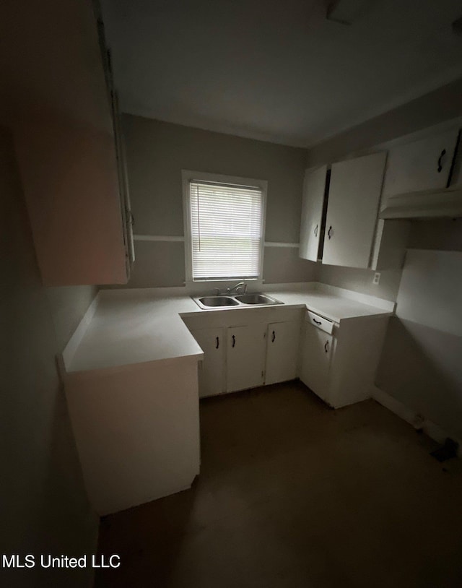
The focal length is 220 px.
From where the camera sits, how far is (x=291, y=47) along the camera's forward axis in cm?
126

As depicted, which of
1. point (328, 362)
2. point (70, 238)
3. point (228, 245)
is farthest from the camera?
point (228, 245)

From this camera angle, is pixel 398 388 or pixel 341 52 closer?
pixel 341 52

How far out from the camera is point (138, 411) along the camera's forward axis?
3.83 feet

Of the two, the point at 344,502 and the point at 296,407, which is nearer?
the point at 344,502

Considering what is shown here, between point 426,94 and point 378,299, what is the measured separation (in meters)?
1.54

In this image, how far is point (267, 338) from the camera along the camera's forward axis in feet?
7.21

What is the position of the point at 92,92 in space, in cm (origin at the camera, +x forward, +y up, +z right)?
(66, 59, -41)

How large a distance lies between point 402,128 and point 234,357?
7.58 feet

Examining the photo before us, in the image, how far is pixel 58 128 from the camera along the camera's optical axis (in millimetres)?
827

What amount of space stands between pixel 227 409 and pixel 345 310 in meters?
1.41

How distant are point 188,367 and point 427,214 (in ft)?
5.58

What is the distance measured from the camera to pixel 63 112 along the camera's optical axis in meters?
0.75

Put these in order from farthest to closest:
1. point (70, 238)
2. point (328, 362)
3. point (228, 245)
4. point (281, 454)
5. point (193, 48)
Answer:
point (228, 245), point (328, 362), point (281, 454), point (193, 48), point (70, 238)

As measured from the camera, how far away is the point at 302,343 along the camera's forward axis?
2328mm

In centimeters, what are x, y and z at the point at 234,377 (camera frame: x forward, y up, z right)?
(218, -81, 3)

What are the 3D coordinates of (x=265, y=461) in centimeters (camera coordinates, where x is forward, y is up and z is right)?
(158, -118, 24)

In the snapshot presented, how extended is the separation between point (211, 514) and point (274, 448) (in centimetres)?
61

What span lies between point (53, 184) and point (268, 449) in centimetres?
202

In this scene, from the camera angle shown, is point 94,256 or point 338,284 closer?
point 94,256

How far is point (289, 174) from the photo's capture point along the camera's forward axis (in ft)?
8.28

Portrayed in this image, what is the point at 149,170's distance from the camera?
206cm

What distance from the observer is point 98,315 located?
1750 mm
